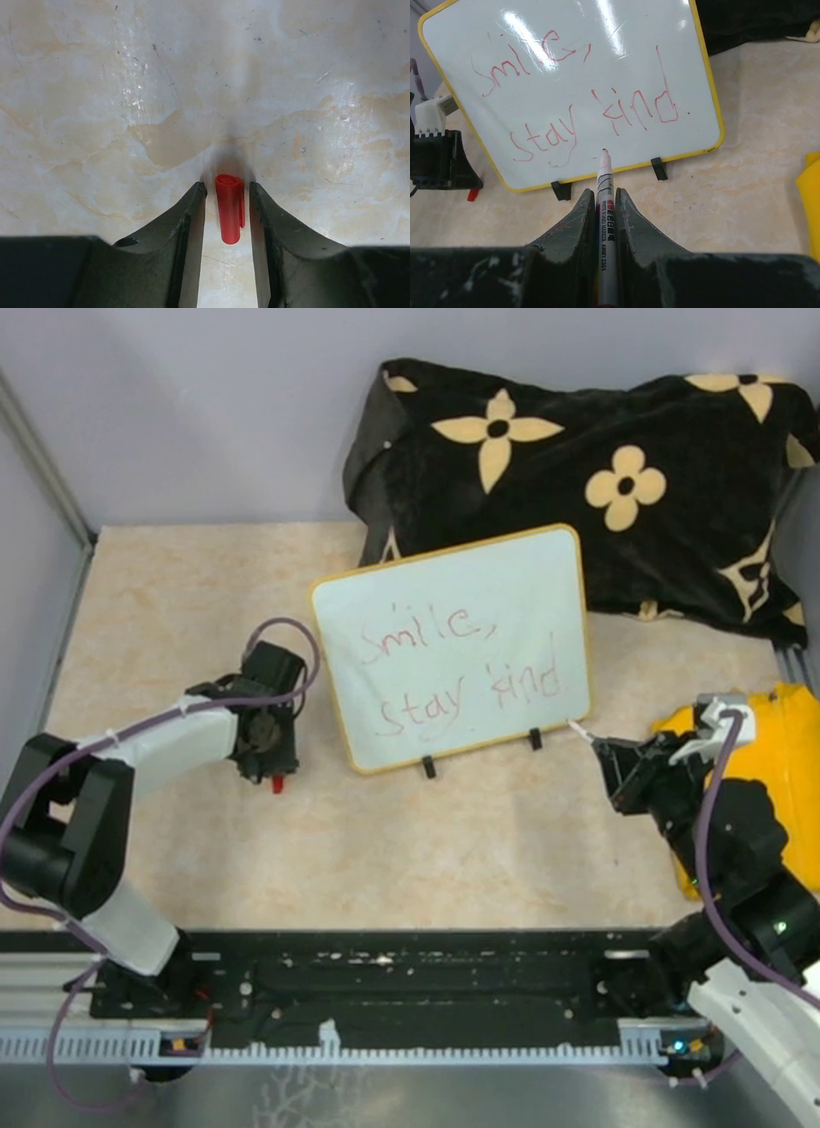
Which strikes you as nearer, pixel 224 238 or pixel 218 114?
pixel 218 114

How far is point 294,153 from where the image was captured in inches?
5.42

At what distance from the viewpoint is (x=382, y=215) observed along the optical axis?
0.484 ft

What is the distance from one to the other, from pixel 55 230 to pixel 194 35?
15.0 cm

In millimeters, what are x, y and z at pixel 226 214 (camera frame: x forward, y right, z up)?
(150, 12, -33)

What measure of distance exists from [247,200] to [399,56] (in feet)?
0.329

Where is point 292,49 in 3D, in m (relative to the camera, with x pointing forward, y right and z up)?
(0.116, 0.038, 0.045)

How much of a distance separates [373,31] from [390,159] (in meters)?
0.063

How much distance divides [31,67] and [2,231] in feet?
0.388

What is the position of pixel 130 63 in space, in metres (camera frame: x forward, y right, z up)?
(0.128, -0.033, 0.041)

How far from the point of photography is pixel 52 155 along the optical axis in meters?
0.157

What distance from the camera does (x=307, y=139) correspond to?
0.437ft

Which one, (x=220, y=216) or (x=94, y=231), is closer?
(x=220, y=216)

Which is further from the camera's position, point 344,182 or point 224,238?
point 224,238

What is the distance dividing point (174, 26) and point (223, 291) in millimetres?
170

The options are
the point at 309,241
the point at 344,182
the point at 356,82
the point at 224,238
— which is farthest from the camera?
the point at 224,238

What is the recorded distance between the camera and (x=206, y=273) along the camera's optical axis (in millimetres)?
186

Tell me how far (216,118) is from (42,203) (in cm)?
12.0

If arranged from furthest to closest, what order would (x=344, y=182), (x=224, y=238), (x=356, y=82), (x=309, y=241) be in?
1. (x=224, y=238)
2. (x=344, y=182)
3. (x=356, y=82)
4. (x=309, y=241)

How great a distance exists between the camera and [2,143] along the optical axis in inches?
6.18

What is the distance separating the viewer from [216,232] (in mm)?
168

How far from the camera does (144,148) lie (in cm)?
14.8

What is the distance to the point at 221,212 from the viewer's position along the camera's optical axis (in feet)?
0.499
